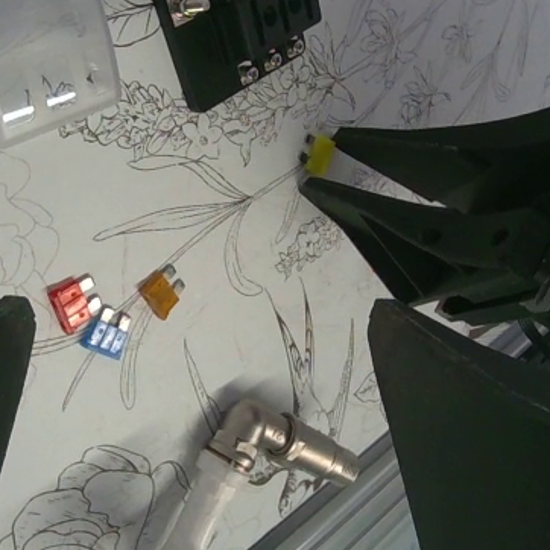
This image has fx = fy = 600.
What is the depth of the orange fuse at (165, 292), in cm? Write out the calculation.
Actual span: about 1.9 cm
Edge pixels: (150, 273), (176, 306)
Apparent span = sqrt((176 - 150)^2 + (306 - 273)^2) = 42 px
Distance = focal length * actual span / apparent span = 600 * 1.9 / 42 = 27.1 cm
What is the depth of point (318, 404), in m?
0.361
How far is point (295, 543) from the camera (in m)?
0.385
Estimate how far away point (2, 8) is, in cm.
17.5
